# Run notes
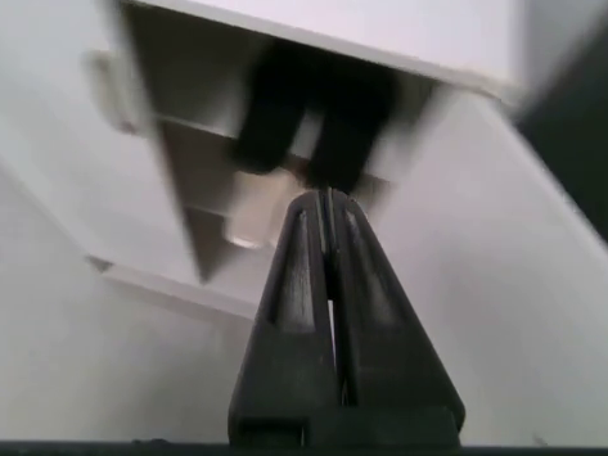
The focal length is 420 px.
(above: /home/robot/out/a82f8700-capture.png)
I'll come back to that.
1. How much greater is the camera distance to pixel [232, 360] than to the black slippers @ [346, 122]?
Close to 403 millimeters.
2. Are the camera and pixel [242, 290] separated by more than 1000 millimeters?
No.
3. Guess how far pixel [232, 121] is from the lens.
Roughly 492 millimeters from the viewpoint.
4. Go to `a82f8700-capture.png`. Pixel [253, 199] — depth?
Close to 670 millimeters.
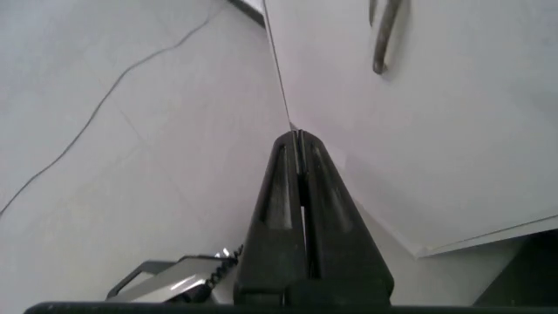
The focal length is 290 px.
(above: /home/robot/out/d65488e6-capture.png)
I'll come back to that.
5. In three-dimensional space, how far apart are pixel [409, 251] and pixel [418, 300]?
Around 119 millimeters.
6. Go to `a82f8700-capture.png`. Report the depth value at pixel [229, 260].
About 883 millimeters.
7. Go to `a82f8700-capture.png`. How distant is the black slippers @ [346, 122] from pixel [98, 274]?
It comes to 733 millimeters.
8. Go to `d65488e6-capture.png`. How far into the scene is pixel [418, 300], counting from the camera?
It's 717 millimeters away.
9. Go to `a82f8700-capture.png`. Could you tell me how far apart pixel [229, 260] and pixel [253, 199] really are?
About 253 millimeters, straight-line.
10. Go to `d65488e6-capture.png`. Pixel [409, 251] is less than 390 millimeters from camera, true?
No.
